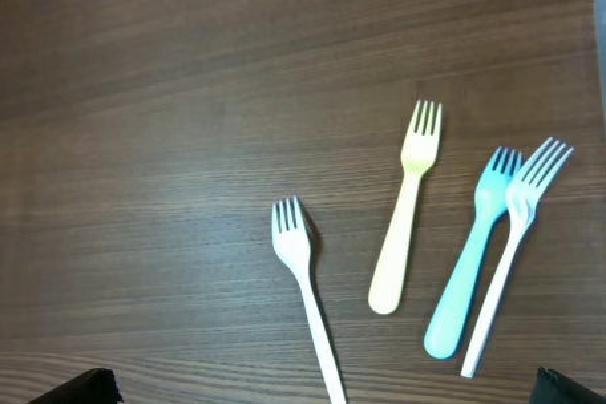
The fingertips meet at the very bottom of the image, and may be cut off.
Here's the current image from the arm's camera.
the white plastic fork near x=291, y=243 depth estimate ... 0.327 m
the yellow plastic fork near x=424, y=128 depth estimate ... 0.329 m
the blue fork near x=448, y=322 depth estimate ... 0.299 m
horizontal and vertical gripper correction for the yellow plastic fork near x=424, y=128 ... 0.075 m right and 0.002 m up
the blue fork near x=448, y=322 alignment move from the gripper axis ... 0.085 m right and 0.112 m down
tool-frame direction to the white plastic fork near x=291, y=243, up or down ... down
